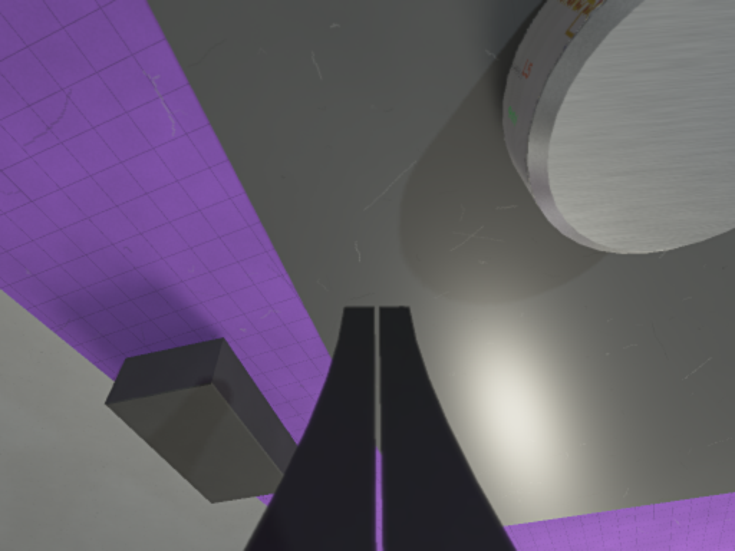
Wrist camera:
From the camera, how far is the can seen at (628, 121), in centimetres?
about 11.6 centimetres
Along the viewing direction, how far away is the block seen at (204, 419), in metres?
about 0.208 metres
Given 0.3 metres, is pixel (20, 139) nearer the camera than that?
yes
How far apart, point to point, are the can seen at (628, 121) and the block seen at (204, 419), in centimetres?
about 19.4 centimetres
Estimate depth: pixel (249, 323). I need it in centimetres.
about 20.7 centimetres
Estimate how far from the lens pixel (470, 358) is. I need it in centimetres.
about 22.6 centimetres
